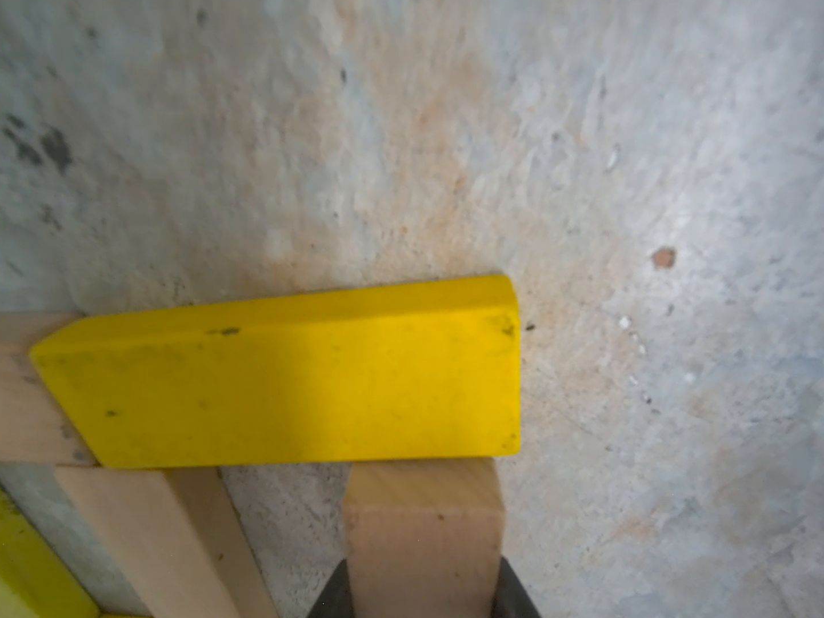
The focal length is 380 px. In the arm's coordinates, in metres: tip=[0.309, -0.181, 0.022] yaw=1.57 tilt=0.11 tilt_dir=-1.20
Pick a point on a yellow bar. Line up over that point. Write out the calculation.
Yellow bar: at (279, 374)
Where the gripper would land: (425, 568)
Error right in the picture ≈ -0.025 m
Error up in the picture ≈ 0.055 m
Picture right, in the arm's axes = (cos(yaw), sin(yaw)) = (cos(1.57), sin(1.57)) = (0.001, 1.000)
Picture up, in the arm's axes = (-sin(yaw), cos(yaw)) = (-1.000, 0.001)
Move = error right · picture right + error up · picture up = -0.025 · (0.001, 1.000) + 0.055 · (-1.000, 0.001) = (-0.055, -0.025) m
Goal = tip + move = (0.309, -0.181) + (-0.055, -0.025) = (0.254, -0.206) m
Distance to move = √((-0.055)² + (-0.025)²) = 0.060 m
Lined up already (within 0.02 m)? 0.060 ≥ 0.02, so no
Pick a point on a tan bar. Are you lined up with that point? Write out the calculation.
Tan bar: at (424, 545)
Where the gripper would land: (425, 568)
Error right in the picture ≈ 0.001 m
Error up in the picture ≈ 0.025 m
Picture right, in the arm's axes = (cos(yaw), sin(yaw)) = (cos(1.57), sin(1.57)) = (0.001, 1.000)
Picture up, in the arm's axes = (-sin(yaw), cos(yaw)) = (-1.000, 0.001)
Move = error right · picture right + error up · picture up = 0.001 · (0.001, 1.000) + 0.025 · (-1.000, 0.001) = (-0.025, 0.001) m
Goal = tip + move = (0.309, -0.181) + (-0.025, 0.001) = (0.284, -0.180) m
Distance to move = √((-0.025)² + 0.001²) = 0.025 m
Lined up (within 0.02 m)? 0.025 ≥ 0.02, so no
